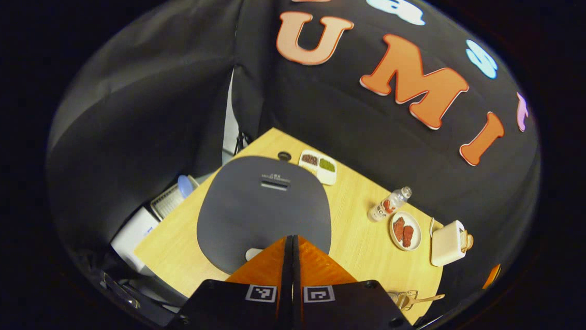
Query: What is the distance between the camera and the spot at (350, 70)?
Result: About 502mm.
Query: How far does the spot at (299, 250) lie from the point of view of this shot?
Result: About 112mm.
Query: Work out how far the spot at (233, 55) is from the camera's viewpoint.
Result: About 654mm.
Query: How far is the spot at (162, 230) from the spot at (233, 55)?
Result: About 932mm.
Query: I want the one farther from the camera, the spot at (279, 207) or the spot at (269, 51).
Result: The spot at (269, 51).
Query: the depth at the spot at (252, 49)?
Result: About 653mm.
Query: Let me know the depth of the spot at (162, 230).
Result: About 326mm.
